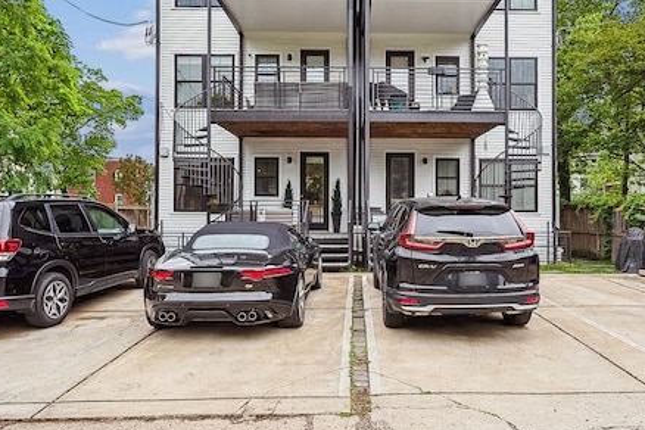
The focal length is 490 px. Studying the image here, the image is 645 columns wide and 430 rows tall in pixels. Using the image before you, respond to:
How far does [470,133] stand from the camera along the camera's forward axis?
557 inches

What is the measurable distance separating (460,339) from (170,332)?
378cm

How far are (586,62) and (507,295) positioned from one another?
1555 cm

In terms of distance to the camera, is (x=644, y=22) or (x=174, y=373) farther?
(x=644, y=22)

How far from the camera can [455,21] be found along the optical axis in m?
14.1

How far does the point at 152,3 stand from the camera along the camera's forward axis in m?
16.1

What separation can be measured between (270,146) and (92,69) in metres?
11.0

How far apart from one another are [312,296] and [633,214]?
8.93m

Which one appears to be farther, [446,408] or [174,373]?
[174,373]

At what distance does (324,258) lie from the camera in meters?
12.8

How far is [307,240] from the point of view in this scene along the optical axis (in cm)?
898

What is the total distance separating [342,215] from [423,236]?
9663 mm

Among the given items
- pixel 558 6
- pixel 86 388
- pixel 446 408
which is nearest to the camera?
pixel 446 408

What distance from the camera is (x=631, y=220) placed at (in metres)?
12.1

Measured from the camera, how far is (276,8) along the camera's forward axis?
1360cm

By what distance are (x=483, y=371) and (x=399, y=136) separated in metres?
11.0

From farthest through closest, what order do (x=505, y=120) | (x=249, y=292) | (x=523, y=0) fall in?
1. (x=523, y=0)
2. (x=505, y=120)
3. (x=249, y=292)

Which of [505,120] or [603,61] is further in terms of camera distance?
[603,61]

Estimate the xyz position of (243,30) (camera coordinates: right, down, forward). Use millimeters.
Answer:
(-2483, -5903, 15568)

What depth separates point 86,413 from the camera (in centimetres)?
415

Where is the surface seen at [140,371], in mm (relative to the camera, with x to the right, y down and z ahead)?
(-1814, 1571, 5139)

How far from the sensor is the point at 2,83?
898cm

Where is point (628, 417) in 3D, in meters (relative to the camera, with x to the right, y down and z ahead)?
(2.38, 1.58, 3.67)
